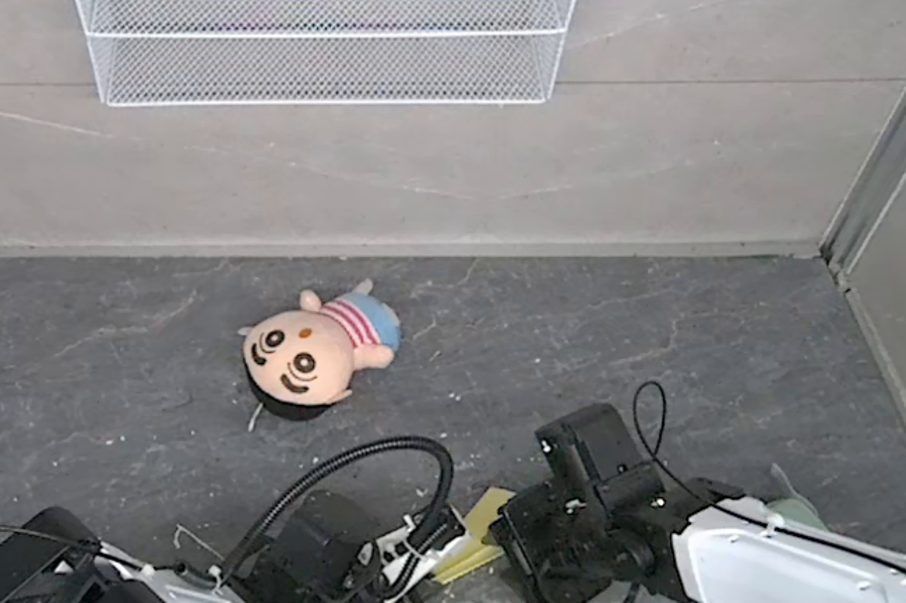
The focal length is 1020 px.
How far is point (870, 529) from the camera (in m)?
1.001
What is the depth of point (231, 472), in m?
1.034
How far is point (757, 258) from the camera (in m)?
1.246
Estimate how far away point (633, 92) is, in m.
1.105
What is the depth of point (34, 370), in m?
1.117
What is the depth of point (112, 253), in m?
1.245
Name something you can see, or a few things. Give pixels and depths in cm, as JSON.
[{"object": "white wire mesh basket", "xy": [155, 31], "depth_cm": 95.8}, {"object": "plush doll toy", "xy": [303, 360], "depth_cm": 102.4}]
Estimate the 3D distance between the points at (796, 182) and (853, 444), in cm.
32.9
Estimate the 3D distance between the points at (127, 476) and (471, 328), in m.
0.420
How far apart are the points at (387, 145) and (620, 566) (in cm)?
61.7
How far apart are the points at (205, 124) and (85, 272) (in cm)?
23.7
